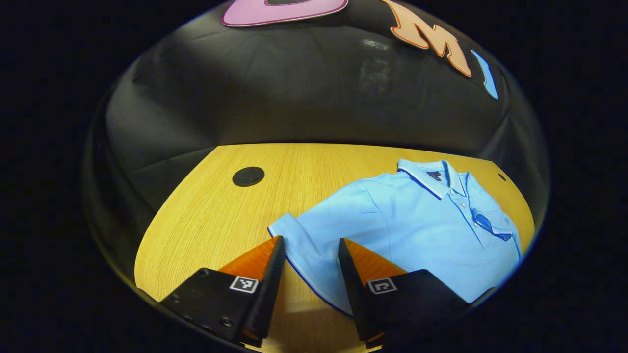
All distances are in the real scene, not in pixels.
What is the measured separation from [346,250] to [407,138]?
330 mm

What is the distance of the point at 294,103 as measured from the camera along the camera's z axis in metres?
0.260

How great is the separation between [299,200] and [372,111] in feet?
0.799

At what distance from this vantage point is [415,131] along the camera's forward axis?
0.993 ft

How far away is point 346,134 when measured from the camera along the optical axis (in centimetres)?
31.2

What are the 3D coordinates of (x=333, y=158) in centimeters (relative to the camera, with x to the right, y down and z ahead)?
(3.7, -4.6, 29.5)

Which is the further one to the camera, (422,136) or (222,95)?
(422,136)

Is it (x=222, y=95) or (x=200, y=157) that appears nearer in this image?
(x=222, y=95)

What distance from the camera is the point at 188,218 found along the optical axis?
177mm

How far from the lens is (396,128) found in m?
0.300

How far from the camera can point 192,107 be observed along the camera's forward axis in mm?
223

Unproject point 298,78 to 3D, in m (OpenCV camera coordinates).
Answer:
(-0.028, -0.207, 0.224)

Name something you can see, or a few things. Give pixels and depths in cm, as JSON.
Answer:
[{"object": "light blue polo shirt", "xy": [417, 220], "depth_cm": 17.3}, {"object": "wooden table", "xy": [206, 211], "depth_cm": 19.2}]

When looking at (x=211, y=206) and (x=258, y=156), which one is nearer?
(x=211, y=206)

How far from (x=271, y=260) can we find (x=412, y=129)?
38.8cm

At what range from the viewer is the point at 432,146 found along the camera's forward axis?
33.3cm

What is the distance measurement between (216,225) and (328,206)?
156 millimetres

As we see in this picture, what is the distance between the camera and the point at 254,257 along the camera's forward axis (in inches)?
4.11
